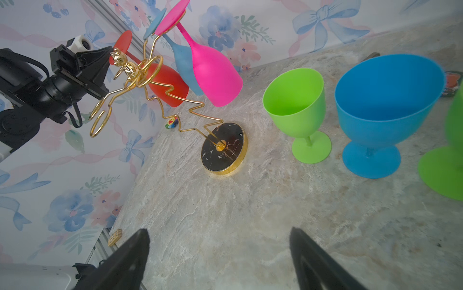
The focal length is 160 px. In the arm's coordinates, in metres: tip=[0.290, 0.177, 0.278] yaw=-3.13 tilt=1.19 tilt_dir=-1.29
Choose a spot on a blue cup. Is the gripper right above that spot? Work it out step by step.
Blue cup: at (388, 92)
Spot straight below the gripper: (304, 259)
Error right in the image ~ 0.170 m
Error up in the image ~ 0.153 m
Image right, in the arm's axes = (cos(yaw), sin(yaw)) = (cos(-3.13), sin(-3.13)) = (-1.000, -0.012)
Image up, in the arm's axes = (-sin(yaw), cos(yaw)) = (0.012, -1.000)
Move = error right * image right + error up * image up = 0.170 * (-1.000, -0.012) + 0.153 * (0.012, -1.000) = (-0.168, -0.155) m
New position = tip + move = (0.290, 0.177) + (-0.168, -0.155) = (0.122, 0.022) m
Distance to move = sqrt((-0.168)**2 + (-0.155)**2) = 0.229 m
Lined up (within 0.02 m)? 0.229 >= 0.02, so no
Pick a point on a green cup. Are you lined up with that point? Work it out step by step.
Green cup: at (295, 105)
Spot straight below the gripper: (304, 259)
Error right in the image ~ 0.068 m (as if seen from straight overhead; perspective puts the point's pixel left of the landing spot)
Error up in the image ~ 0.208 m
Image right, in the arm's axes = (cos(yaw), sin(yaw)) = (cos(-3.13), sin(-3.13)) = (-1.000, -0.012)
Image up, in the arm's axes = (-sin(yaw), cos(yaw)) = (0.012, -1.000)
Move = error right * image right + error up * image up = 0.068 * (-1.000, -0.012) + 0.208 * (0.012, -1.000) = (-0.066, -0.209) m
New position = tip + move = (0.290, 0.177) + (-0.066, -0.209) = (0.224, -0.032) m
Distance to move = sqrt((-0.066)**2 + (-0.209)**2) = 0.219 m
Lined up (within 0.02 m)? 0.219 >= 0.02, so no
